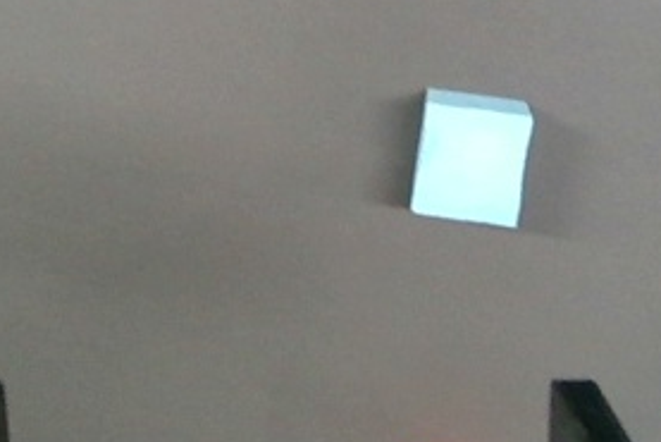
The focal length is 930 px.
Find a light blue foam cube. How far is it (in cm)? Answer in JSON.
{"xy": [471, 161], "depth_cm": 49.9}
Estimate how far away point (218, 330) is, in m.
0.598
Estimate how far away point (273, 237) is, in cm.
58.5
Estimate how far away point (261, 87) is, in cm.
57.2
